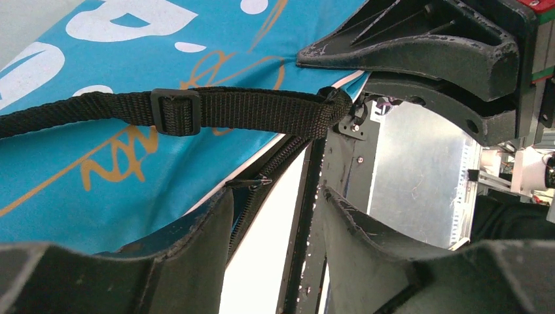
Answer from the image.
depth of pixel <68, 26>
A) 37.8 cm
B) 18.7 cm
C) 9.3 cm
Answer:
B
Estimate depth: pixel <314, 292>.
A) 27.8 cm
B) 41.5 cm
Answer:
B
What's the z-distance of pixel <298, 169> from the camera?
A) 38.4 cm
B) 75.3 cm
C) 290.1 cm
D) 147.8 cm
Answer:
A
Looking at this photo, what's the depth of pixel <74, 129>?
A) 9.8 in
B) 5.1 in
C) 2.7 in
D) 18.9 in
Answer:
B
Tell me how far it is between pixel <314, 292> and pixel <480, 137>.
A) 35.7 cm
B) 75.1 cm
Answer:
A
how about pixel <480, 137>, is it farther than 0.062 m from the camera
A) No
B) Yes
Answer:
B
